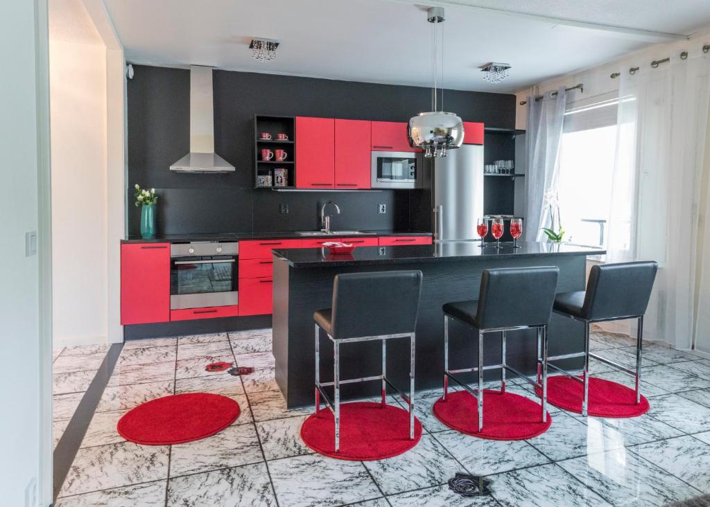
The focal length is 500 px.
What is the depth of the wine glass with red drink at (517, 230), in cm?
339.3
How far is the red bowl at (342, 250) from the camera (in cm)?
305.7
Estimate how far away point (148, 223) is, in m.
4.832
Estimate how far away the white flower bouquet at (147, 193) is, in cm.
489.5
